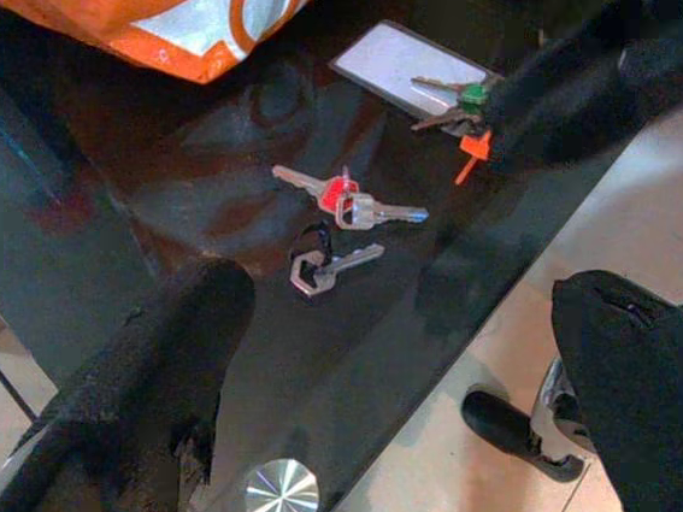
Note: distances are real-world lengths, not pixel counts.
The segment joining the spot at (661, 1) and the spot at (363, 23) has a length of 206 millimeters.
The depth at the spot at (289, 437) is 207 millimeters.
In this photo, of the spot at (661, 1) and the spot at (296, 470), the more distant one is the spot at (296, 470).
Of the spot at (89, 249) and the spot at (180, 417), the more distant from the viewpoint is the spot at (89, 249).
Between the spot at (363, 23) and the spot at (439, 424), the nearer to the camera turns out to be the spot at (363, 23).
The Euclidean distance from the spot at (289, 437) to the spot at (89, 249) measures 137 millimeters.
